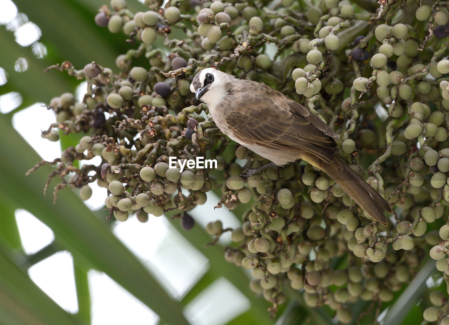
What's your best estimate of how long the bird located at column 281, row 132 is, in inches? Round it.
7

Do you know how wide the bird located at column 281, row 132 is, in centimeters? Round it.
7

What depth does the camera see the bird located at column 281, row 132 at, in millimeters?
490

